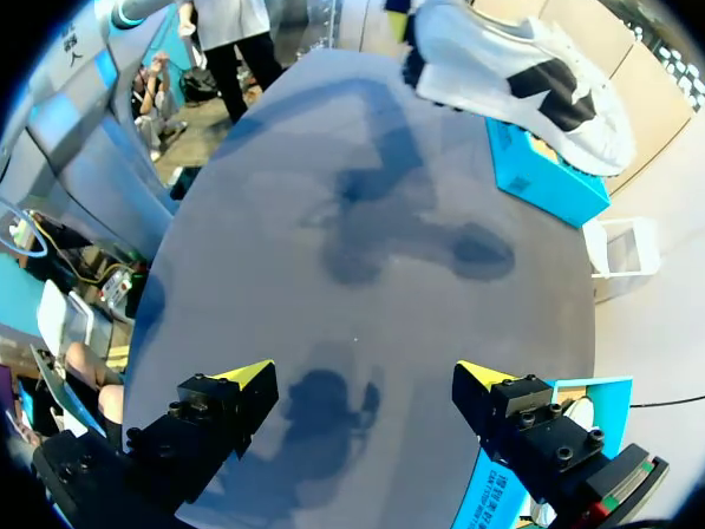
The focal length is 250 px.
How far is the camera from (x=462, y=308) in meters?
0.373

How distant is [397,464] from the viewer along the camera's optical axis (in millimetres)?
279

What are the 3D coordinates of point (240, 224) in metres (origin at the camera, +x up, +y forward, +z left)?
(0.070, 0.402, 0.197)

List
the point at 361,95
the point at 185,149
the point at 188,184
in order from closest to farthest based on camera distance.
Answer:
the point at 361,95 < the point at 188,184 < the point at 185,149

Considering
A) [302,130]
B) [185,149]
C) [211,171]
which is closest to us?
[211,171]

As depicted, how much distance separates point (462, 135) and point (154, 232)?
945mm

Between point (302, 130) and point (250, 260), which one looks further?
point (302, 130)

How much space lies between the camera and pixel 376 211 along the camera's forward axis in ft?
1.399

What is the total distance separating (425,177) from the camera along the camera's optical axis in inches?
18.36

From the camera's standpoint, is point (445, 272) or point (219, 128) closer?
point (445, 272)

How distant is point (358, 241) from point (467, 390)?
329mm

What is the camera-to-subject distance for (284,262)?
383 millimetres

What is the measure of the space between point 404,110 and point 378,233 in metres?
0.391

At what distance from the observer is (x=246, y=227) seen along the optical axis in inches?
15.79

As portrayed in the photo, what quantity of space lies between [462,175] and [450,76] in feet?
1.217

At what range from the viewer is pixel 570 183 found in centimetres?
36.5

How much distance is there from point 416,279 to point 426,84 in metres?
0.288

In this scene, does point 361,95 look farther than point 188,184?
No

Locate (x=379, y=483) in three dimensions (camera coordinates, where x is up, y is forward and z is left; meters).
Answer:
(-0.329, 0.265, -0.035)

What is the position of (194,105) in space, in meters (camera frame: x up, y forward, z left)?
(1.586, 1.720, 1.590)

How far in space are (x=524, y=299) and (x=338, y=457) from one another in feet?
1.394

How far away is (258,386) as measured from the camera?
0.296 ft

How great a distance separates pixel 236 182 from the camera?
435mm
